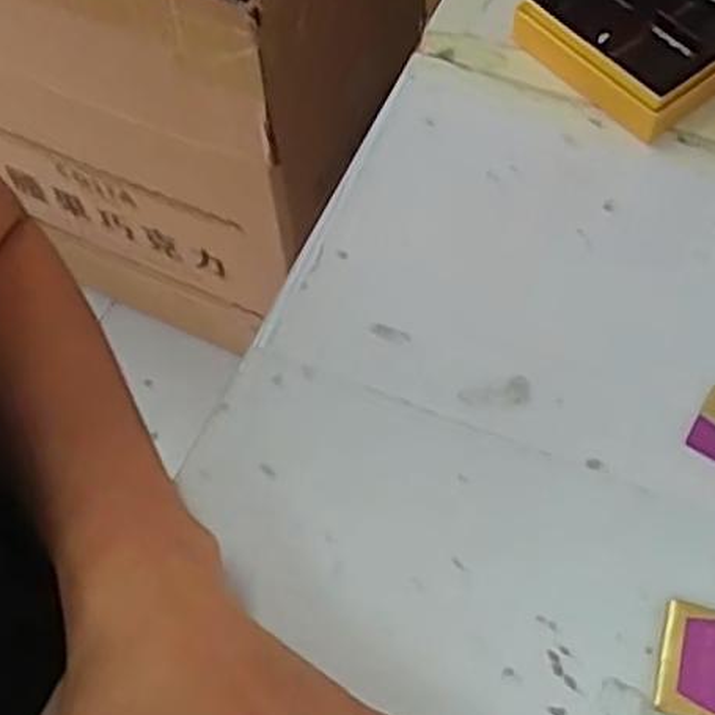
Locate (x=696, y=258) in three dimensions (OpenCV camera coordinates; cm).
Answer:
(15.8, -4.6, 41.6)

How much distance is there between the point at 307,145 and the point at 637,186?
16.39 inches

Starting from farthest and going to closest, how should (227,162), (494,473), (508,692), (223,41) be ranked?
(227,162) → (223,41) → (494,473) → (508,692)

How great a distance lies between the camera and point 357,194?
1.497ft

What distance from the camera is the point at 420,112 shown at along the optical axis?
1.539 ft

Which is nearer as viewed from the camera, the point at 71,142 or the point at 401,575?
the point at 401,575

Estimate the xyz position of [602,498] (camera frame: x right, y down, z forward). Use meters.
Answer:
(0.098, 0.056, 0.366)

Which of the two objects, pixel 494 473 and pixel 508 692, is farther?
pixel 494 473

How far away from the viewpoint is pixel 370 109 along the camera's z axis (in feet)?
2.572

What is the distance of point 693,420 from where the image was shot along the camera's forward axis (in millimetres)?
375

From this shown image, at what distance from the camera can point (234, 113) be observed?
806mm

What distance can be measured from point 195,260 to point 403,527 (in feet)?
2.555

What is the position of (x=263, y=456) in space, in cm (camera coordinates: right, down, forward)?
(-3.7, 3.9, 38.3)

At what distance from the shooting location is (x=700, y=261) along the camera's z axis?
41.6 centimetres

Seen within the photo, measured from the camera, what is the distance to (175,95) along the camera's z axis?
827 mm

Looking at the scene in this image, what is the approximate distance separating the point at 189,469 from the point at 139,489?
0.038 m

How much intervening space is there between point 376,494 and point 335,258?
0.371 ft

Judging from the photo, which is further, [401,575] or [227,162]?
[227,162]

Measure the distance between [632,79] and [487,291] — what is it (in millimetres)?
128

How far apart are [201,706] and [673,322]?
24.6 cm

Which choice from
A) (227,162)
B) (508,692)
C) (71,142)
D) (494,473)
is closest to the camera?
(508,692)

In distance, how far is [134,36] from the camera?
2.601ft

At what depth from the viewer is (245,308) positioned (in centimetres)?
115.0
